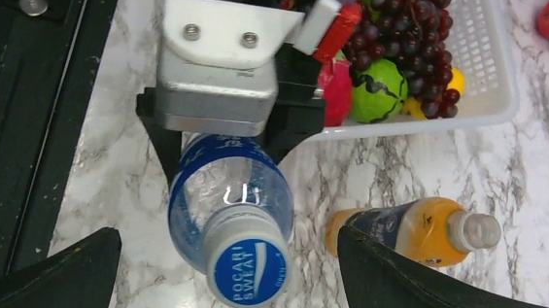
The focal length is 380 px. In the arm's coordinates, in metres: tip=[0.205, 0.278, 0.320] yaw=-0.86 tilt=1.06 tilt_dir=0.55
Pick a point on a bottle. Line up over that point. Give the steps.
Bottle: at (230, 199)
Where the gripper would land: (227, 237)
Error right in the picture ≈ 0.002 m
Error up in the picture ≈ 0.015 m
Picture right, in the arm's axes = (cos(yaw), sin(yaw)) = (cos(-0.86), sin(-0.86)) = (0.652, -0.758)
Picture up, in the arm's axes = (-sin(yaw), cos(yaw)) = (0.758, 0.652)
Move = error right · picture right + error up · picture up = 0.002 · (0.652, -0.758) + 0.015 · (0.758, 0.652) = (0.013, 0.008) m
New position = tip + move = (0.205, 0.278) + (0.013, 0.008) = (0.218, 0.286) m
Length of the move = √(0.013² + 0.008²) = 0.015 m
Already lined up (within 0.02 m)? 0.015 < 0.02, so yes
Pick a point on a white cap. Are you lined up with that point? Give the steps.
White cap: at (245, 247)
Where the gripper would land: (227, 237)
Error right in the picture ≈ 0.000 m
Error up in the picture ≈ -0.004 m
Picture right, in the arm's axes = (cos(yaw), sin(yaw)) = (cos(-0.86), sin(-0.86)) = (0.652, -0.758)
Picture up, in the arm's axes = (-sin(yaw), cos(yaw)) = (0.758, 0.652)
Move = error right · picture right + error up · picture up = 0.000 · (0.652, -0.758) + (-0.004) · (0.758, 0.652) = (-0.003, -0.003) m
New position = tip + move = (0.205, 0.278) + (-0.003, -0.003) = (0.202, 0.275) m
Length of the move = √((-0.003)² + (-0.003)²) = 0.004 m
Lined up (within 0.02 m)? 0.004 < 0.02, so yes
